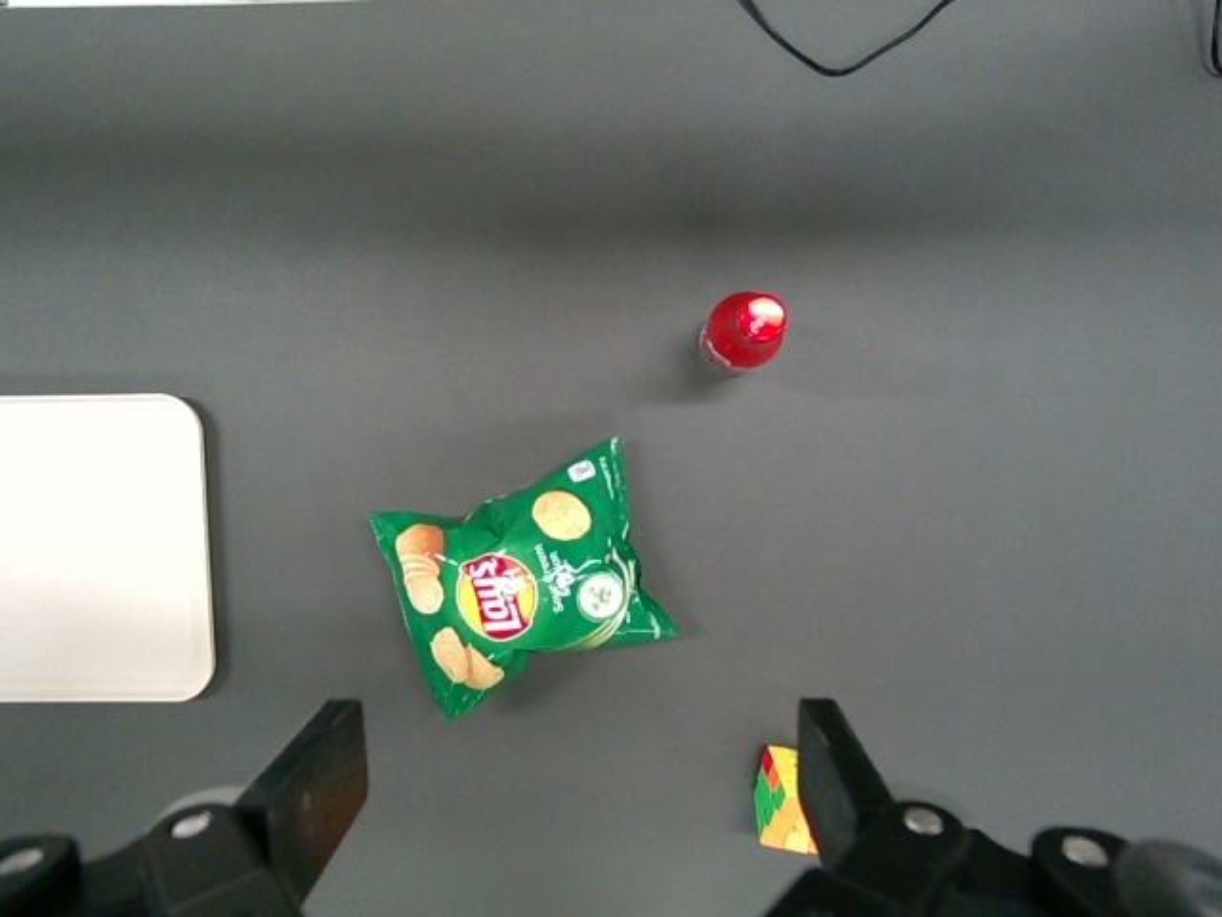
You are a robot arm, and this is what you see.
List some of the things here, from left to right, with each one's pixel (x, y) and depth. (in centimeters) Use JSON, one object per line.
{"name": "green chip bag", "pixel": [552, 564], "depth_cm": 52.5}
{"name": "red bottle", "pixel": [745, 331], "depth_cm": 46.2}
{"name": "colorful cube", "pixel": [781, 822], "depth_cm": 58.6}

